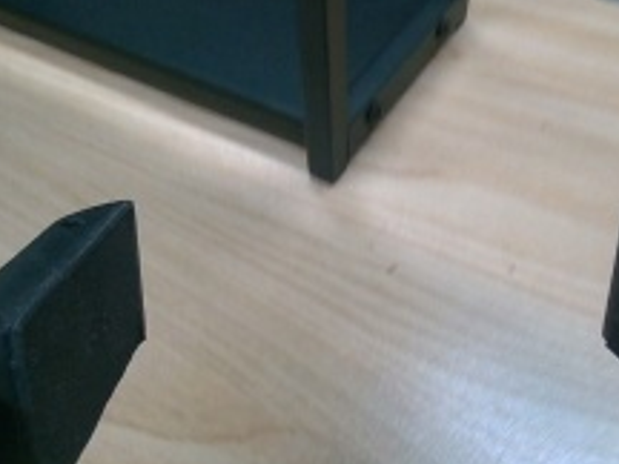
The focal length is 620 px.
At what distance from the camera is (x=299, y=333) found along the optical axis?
0.415ft

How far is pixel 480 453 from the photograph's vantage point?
0.111 meters

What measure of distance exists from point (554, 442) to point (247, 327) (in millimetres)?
61

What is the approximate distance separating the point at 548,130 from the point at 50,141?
0.424ft

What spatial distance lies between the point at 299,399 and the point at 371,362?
0.015 m

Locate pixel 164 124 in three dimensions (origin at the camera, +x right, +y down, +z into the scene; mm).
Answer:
(-38, -29, 165)

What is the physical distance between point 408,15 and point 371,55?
0.070 ft

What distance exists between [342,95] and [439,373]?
6.2cm

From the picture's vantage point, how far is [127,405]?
119mm

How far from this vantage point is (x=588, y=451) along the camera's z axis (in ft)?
0.361

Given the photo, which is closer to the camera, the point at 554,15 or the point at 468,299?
the point at 468,299

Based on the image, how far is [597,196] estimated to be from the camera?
0.466 feet

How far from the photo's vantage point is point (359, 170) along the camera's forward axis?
15.1 cm

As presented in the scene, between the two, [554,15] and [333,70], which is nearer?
[333,70]

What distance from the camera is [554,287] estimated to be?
0.129 meters

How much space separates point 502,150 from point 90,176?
0.103 meters

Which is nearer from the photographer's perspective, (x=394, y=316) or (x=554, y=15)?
(x=394, y=316)

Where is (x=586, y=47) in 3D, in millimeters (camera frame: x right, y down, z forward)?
(80, -54, 176)

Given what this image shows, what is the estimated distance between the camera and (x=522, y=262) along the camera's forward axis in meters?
0.133

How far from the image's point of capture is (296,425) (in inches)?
4.55

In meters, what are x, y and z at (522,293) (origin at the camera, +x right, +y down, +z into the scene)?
(0.044, 0.013, 0.129)
